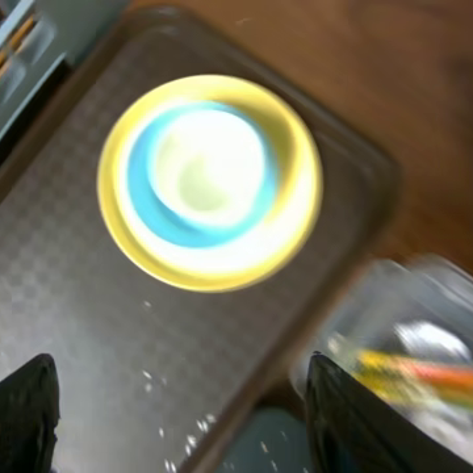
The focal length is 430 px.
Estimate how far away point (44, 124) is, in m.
0.397
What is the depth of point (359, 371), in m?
0.358
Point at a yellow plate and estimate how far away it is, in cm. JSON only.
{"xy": [225, 267], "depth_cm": 37.1}
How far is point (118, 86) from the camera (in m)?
0.399
